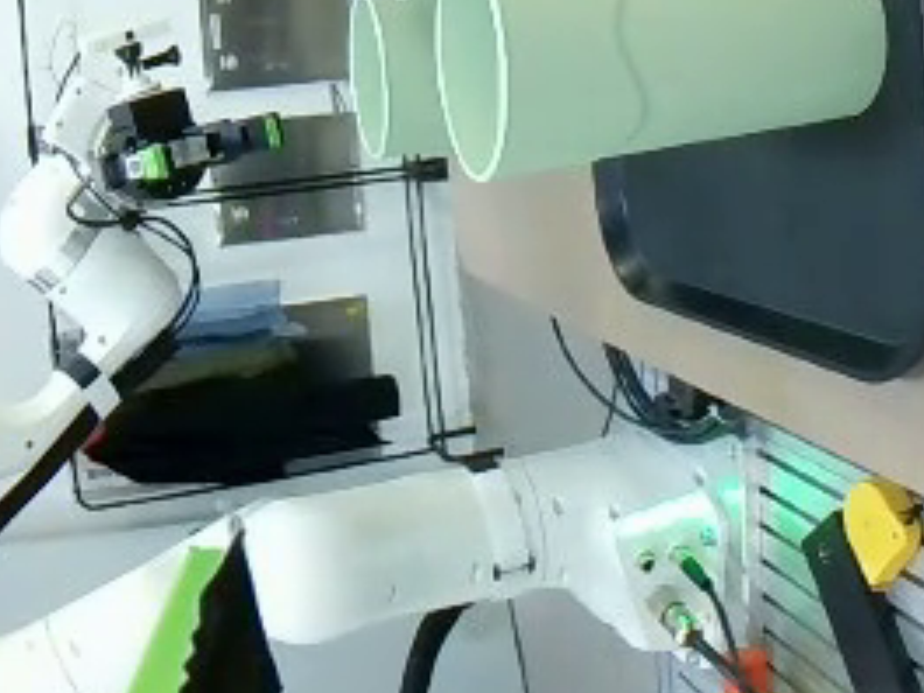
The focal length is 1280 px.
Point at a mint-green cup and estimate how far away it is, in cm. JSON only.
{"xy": [582, 50], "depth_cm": 42.4}
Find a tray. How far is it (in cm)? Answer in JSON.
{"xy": [799, 243], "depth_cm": 56.0}
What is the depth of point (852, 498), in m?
0.784
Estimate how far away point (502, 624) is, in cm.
487.2
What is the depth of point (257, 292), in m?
4.134
